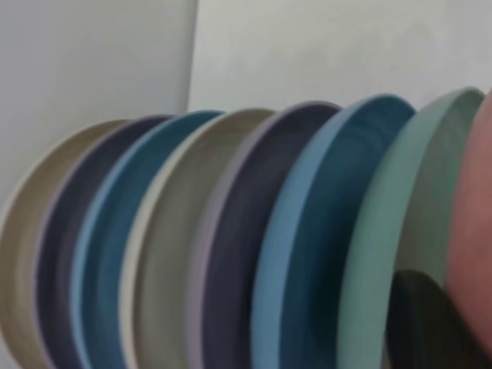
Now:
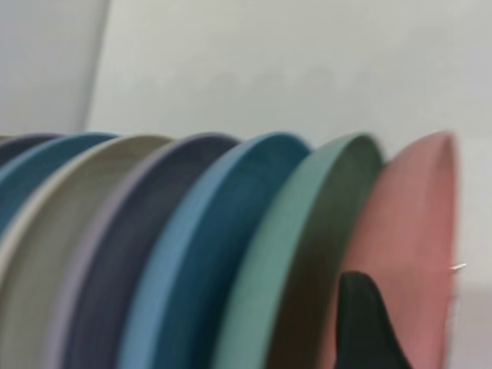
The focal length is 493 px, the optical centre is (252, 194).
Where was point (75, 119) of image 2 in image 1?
[178, 101]
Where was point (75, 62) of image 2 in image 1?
[175, 48]
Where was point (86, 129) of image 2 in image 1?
[189, 109]
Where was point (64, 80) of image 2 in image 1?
[167, 66]
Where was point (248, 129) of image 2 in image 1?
[344, 98]
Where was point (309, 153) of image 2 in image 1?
[413, 113]
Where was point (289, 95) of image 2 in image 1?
[386, 58]
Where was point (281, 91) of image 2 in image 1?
[376, 55]
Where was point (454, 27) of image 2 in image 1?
out of view
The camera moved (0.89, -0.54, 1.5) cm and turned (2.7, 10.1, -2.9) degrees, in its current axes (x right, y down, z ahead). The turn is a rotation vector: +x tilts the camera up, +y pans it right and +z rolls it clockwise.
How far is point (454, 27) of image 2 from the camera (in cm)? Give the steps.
Match in image 1: out of view, so can't triangulate
Depth by eye: about 33.9 cm
